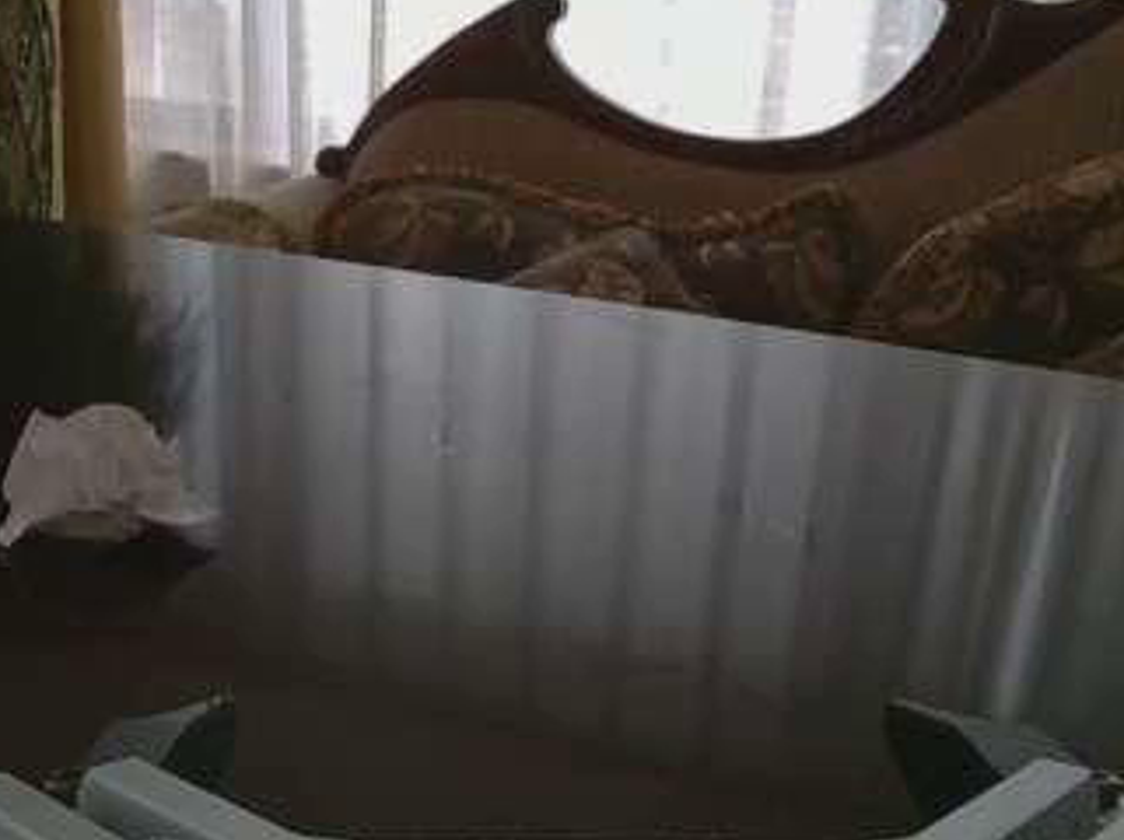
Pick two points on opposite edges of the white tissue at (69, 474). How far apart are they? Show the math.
True size ~ 5.1 cm
Opposite edges: (4, 476), (179, 473)
Apparent size = sqrt((179 - 4)**2 + (476 - 473)**2) = 175 px
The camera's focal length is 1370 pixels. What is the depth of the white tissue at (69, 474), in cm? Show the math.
Depth = focal length * true size / apparent size = 1370 * 5.1 / 175 = 39.9 cm
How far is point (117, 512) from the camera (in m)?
0.405
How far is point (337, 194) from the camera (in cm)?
184.9
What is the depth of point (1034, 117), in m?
1.680
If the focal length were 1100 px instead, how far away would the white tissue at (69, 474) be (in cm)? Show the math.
Depth = focal length * true size / apparent size = 1100 * 5.1 / 175 = 32.1 cm
